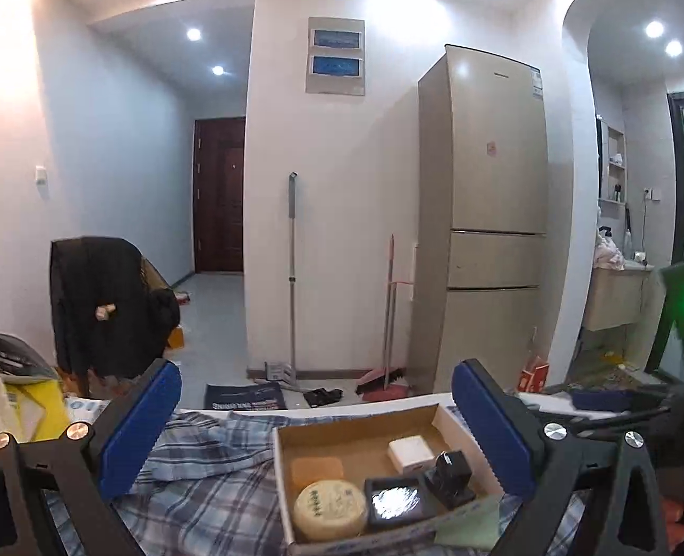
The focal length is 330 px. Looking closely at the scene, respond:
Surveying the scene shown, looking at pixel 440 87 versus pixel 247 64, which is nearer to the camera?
pixel 440 87

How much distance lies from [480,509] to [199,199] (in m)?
4.538

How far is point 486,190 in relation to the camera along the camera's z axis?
1.255 m

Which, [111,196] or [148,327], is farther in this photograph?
[111,196]

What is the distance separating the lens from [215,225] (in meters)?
4.156

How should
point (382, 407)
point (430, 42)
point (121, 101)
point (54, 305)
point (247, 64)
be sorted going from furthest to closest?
point (247, 64)
point (121, 101)
point (430, 42)
point (54, 305)
point (382, 407)

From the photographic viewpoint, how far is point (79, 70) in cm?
131.6

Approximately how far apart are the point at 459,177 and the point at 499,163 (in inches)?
8.24

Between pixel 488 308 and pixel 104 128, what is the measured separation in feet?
9.293

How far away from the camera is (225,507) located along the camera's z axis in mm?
285

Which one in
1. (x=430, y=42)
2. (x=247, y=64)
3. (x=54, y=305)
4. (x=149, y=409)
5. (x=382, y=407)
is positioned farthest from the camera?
(x=247, y=64)

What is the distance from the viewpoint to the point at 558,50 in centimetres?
119.3

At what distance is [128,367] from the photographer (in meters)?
1.247

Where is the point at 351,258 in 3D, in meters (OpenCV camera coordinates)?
(0.049, -0.107, 1.761)

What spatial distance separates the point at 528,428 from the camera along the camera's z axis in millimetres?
70

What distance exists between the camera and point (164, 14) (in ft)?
4.717

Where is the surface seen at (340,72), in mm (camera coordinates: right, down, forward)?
(10, -1119, 1533)

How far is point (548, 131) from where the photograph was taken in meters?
1.481

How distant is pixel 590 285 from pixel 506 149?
1028 millimetres

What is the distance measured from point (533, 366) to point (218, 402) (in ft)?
5.691

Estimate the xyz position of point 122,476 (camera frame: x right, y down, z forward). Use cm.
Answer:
(-5.6, 5.3, 5.9)

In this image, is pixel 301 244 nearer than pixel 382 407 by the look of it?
No

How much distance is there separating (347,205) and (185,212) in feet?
9.931
